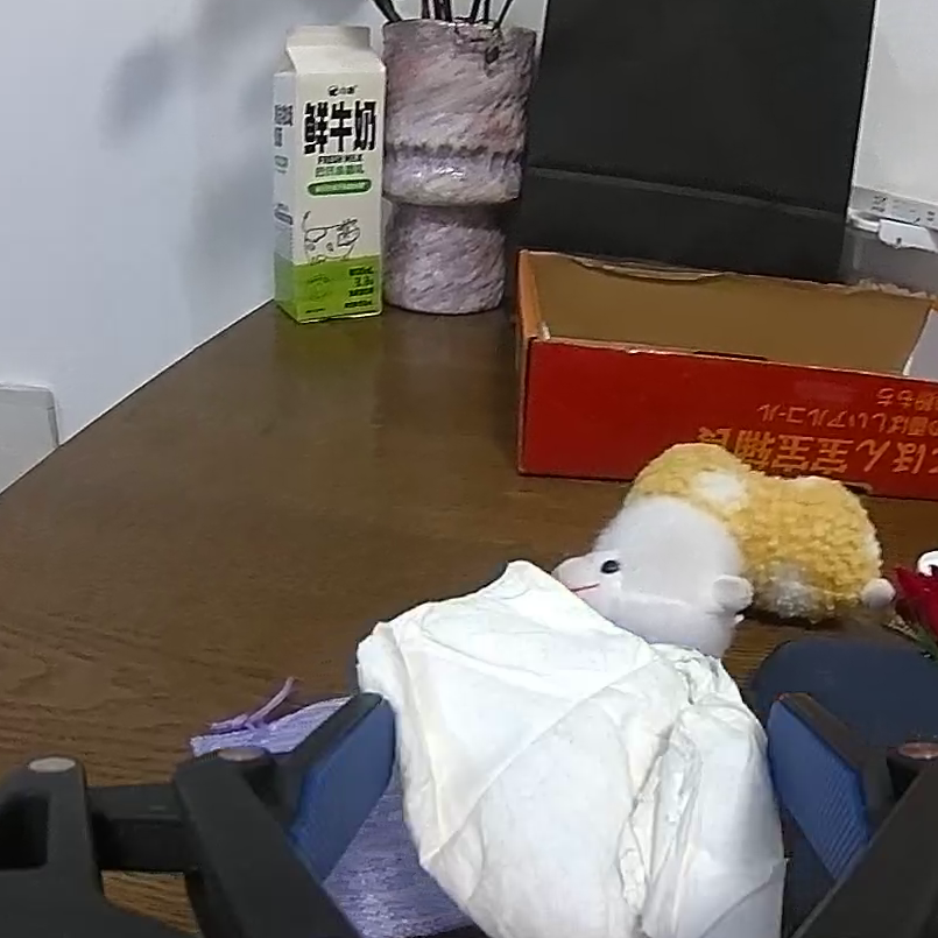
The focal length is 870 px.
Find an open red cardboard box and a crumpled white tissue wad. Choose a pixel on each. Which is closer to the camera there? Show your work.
Open red cardboard box: at (776, 434), depth ≈ 43.5 cm
Crumpled white tissue wad: at (576, 760), depth ≈ 13.7 cm
Comparison: 13.7 < 43.5
Closer: crumpled white tissue wad
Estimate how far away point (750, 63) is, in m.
0.590
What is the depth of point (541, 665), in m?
0.157
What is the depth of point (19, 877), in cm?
6.1
